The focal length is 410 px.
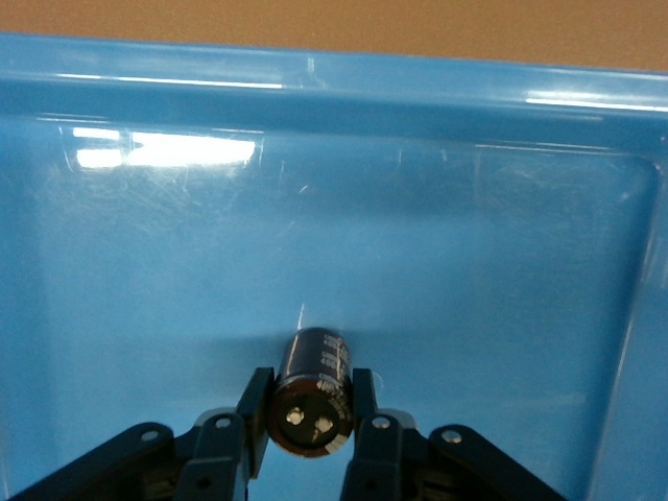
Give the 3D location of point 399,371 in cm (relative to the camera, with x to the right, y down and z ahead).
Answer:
(2.8, 5.2, 18.2)

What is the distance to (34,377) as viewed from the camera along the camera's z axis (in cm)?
18.3

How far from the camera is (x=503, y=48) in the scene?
154 mm

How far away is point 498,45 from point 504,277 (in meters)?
0.09

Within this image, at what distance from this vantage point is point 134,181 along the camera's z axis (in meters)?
0.16

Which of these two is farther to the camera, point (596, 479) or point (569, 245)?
point (596, 479)

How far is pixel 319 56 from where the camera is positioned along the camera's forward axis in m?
0.13

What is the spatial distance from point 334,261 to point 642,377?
14.4 centimetres

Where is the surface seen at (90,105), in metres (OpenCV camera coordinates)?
(-0.092, -0.055, 0.149)

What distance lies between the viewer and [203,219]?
167mm

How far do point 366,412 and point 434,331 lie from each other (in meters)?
0.06

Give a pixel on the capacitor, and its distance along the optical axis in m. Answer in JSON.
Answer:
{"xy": [314, 366], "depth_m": 0.143}

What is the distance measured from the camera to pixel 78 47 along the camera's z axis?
0.13 meters

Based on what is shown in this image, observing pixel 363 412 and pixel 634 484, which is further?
pixel 634 484

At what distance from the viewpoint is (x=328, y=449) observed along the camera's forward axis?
0.14 metres

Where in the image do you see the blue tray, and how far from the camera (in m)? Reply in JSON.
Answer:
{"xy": [438, 261], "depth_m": 0.171}

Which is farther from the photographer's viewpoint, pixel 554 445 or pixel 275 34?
pixel 554 445

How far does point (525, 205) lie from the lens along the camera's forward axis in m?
0.17

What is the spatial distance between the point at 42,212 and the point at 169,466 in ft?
0.40
